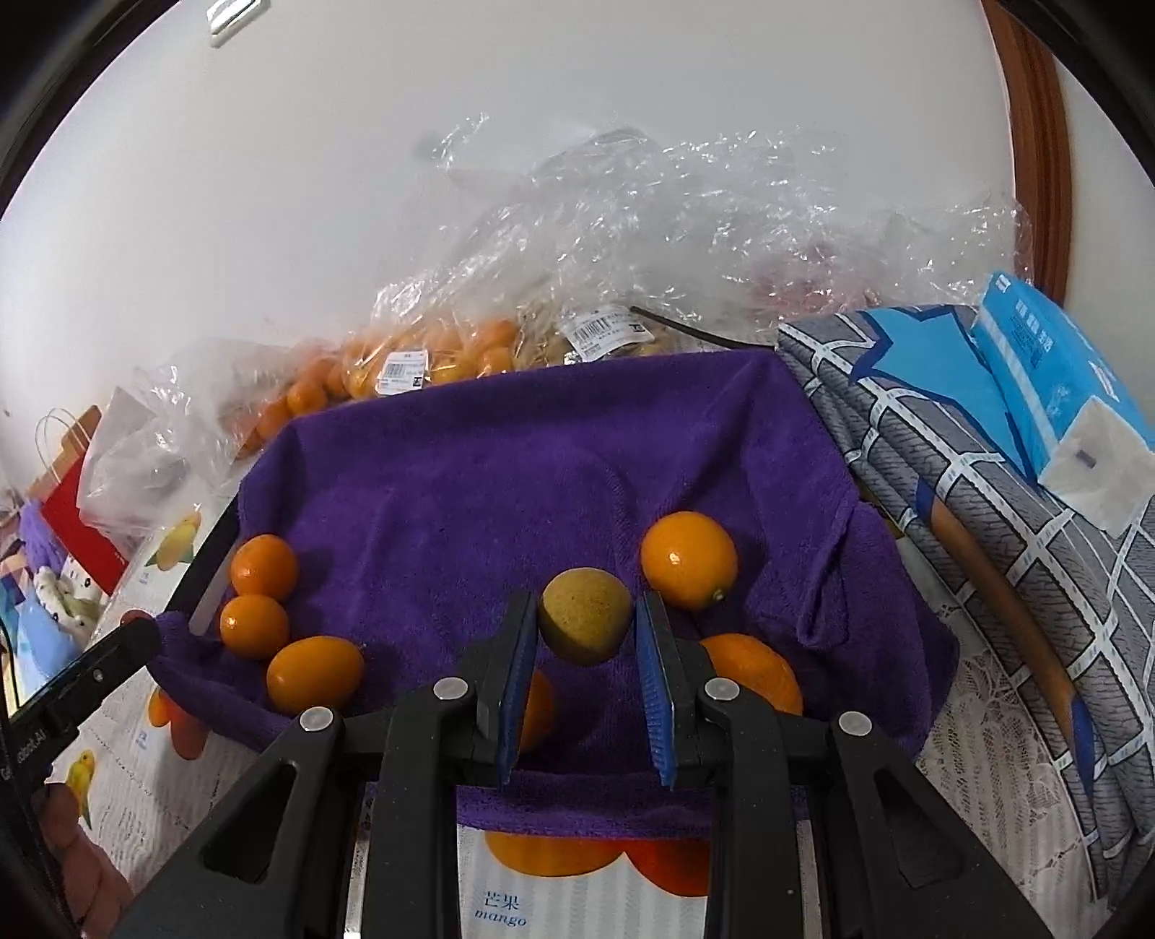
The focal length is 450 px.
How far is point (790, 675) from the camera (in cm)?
9.9
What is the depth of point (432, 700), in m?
0.07
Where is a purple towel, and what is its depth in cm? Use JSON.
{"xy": [549, 477], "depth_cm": 22.0}
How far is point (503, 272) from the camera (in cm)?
32.6
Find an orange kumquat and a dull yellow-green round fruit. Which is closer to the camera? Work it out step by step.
Orange kumquat: at (690, 560), depth ≈ 14.0 cm
Dull yellow-green round fruit: at (587, 625), depth ≈ 11.2 cm
Compare the depths: 11.2 < 14.0
Closer: dull yellow-green round fruit
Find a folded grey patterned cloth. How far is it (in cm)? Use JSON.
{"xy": [961, 492], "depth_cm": 11.6}
